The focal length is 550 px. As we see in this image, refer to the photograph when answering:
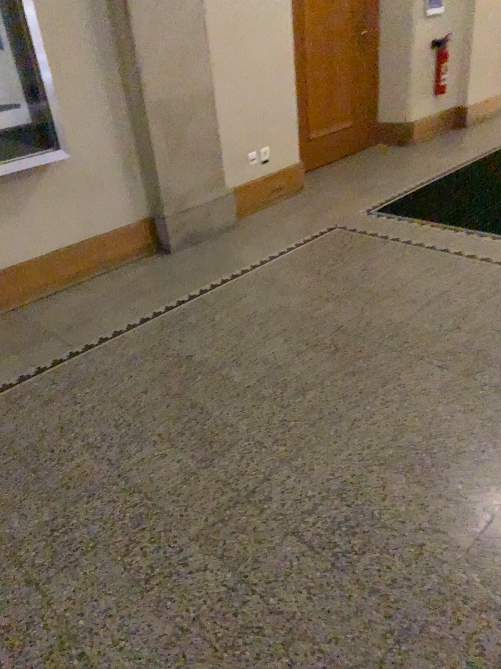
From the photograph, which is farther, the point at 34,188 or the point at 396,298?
the point at 34,188

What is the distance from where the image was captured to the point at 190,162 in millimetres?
3506

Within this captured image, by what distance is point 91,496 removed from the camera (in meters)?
1.79

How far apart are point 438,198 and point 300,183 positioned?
113cm

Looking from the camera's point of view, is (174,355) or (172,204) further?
(172,204)

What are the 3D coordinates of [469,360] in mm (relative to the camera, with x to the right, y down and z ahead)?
(885, 134, 2217)

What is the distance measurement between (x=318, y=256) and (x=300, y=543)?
79.6 inches

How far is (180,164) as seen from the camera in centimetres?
346

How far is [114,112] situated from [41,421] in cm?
192

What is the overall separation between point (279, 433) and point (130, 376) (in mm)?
758

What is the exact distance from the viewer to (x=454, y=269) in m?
2.96

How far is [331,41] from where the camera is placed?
4754 mm

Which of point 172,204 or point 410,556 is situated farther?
point 172,204

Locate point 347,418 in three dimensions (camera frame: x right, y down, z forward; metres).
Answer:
(0.35, 0.33, 2.00)

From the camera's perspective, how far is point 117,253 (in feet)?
11.3

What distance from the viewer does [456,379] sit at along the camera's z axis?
6.98 feet

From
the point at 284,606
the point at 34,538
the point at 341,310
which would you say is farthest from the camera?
the point at 341,310

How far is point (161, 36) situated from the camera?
10.2ft

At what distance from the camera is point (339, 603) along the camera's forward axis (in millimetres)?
1396

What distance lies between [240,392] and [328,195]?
8.07 feet

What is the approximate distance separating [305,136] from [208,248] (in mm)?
1669

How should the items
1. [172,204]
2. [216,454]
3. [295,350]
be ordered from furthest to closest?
[172,204]
[295,350]
[216,454]

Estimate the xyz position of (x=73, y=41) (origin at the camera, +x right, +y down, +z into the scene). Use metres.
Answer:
(-0.92, -1.48, 2.88)
